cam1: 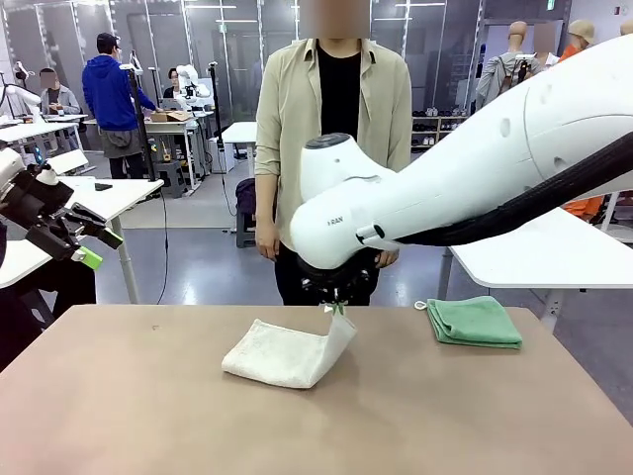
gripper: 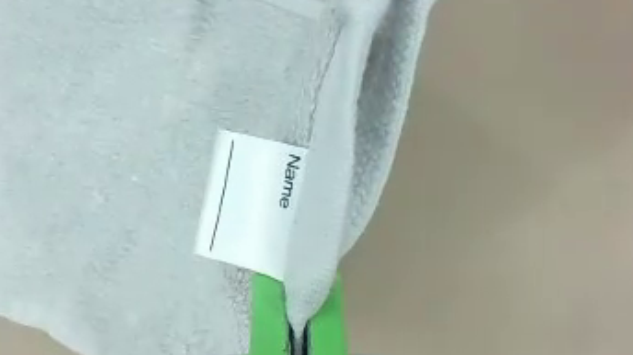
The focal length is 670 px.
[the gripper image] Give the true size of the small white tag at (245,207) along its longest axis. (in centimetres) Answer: 2.8 centimetres.
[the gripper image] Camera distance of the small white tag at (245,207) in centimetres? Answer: 14.0 centimetres.
